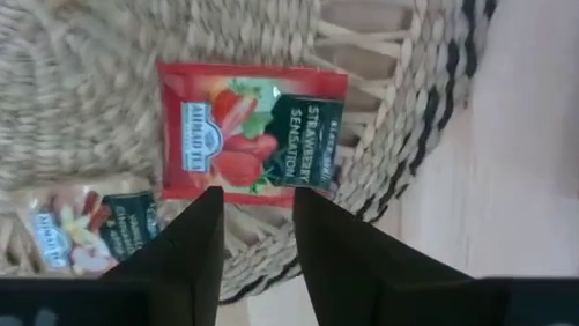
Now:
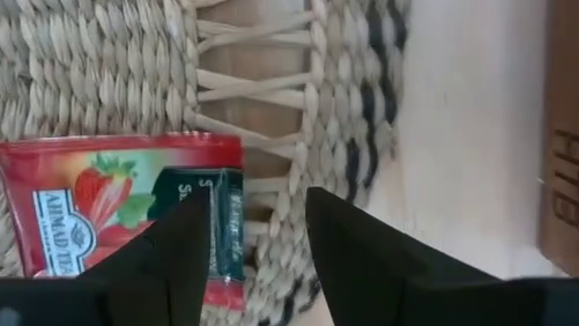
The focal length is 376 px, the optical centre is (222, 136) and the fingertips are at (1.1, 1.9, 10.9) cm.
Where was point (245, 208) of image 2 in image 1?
[340, 133]
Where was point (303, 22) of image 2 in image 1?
out of view
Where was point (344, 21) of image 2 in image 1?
out of view
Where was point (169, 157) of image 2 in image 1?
[288, 86]
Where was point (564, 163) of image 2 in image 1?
out of view
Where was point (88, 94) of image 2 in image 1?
[232, 32]
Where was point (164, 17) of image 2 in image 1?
out of view
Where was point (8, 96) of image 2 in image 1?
[171, 30]
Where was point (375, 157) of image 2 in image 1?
[450, 105]
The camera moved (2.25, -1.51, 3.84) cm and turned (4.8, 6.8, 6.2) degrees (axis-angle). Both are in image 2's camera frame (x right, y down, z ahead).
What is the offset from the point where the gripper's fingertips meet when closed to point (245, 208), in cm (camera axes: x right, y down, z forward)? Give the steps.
Match in image 1: (340, 133)
Lens distortion: small
Without the rotation = (340, 133) rotated by (-4.8, -6.8, -6.2) degrees = (293, 154)
Disparity in y = 154 − 208 = -54 px
Pixels from centre = 154 − 136 = 18 px
Depth = (focal length × move down − pixels from centre × move ahead) / disparity = (376 × (-1.51) − 18 × 3.84) / (-54) = (-567.76 − 69.12) / (-54) = -636.88 / (-54) = 11.8 cm
Right of the camera = (x − centre x) × depth / focal length = (245 − 222) × 11.8 / 376 = 0.7 cm
Down from the camera = (y − centre y) × depth / focal length = (208 − 136) × 11.8 / 376 = 2.3 cm
From the fingertips = (right, down, depth) − fingertips = (0.7, 2.3, 11.8) − (1.1, 1.9, 10.9) = (-0.4, 0.4, 0.9) cm
Between the fingers? maybe
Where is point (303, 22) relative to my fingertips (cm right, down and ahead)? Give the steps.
Match in image 1: out of view, so can't triangulate
Estimated depth ≈ 10.5 cm
Right of the camera = (x − centre x) × depth / focal length = (303 − 222) × 10.5 / 376 = 2.3 cm
Down from the camera = (y − centre y) × depth / focal length = (22 − 136) × 10.5 / 376 = -3.2 cm
From the fingertips = (right, down, depth) − fingertips = (2.3, -3.2, 10.5) − (1.1, 1.9, 10.9) = (1.2, -5.1, -0.4) cm
Between the fingers? no
